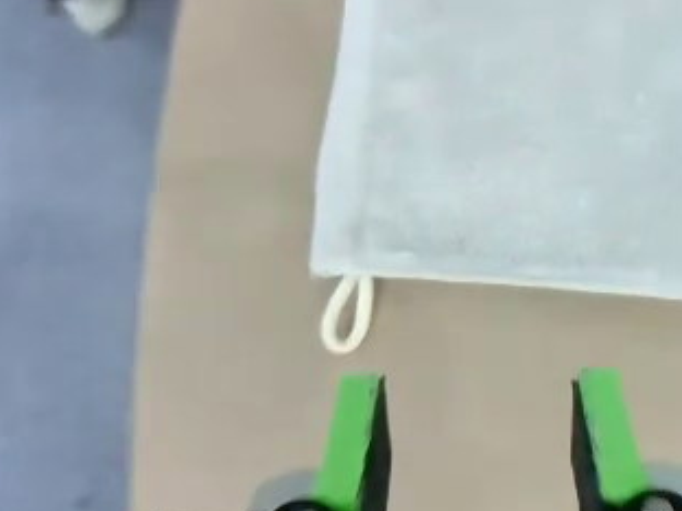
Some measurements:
(1) I'd like the distance from the camera to the spot at (604,243). In centimeters, please.
Solution: About 31.0 cm.
(2) I'd like the distance from the camera to the spot at (527,127). In centimeters, please.
Solution: About 32.1 cm.
(3) I'd like the distance from the camera to the spot at (659,151). In centimeters, please.
Solution: About 30.3 cm.
